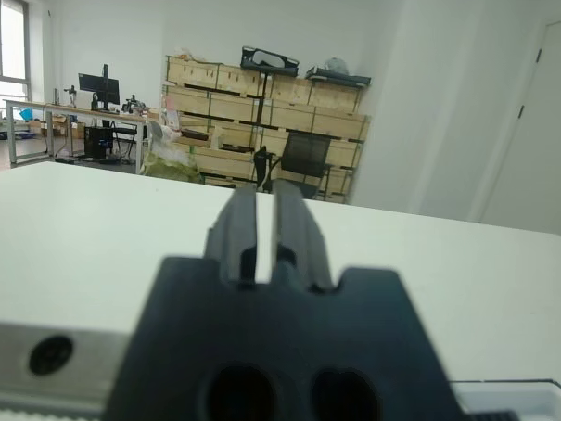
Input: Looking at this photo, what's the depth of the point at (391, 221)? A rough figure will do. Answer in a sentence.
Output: From the lens, the point at (391, 221) is about 0.6 meters away.
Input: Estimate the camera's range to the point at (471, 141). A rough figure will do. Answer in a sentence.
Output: From the look of it, the point at (471, 141) is 2.4 meters from the camera.
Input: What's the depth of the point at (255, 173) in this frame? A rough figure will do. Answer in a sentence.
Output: The image puts the point at (255, 173) at a depth of 2.5 meters.
